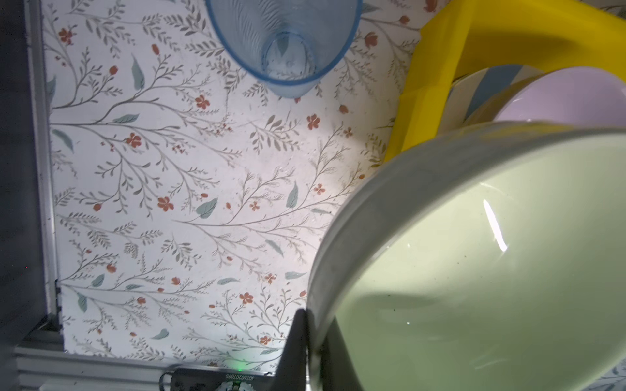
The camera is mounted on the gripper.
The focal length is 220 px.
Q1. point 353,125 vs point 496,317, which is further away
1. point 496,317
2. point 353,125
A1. 2.

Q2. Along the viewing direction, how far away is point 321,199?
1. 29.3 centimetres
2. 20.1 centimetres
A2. 1.

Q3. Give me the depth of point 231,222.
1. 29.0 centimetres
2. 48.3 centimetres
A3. 1.

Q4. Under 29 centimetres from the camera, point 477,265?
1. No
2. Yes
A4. 2.

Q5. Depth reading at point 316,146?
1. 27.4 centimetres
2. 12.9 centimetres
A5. 1.

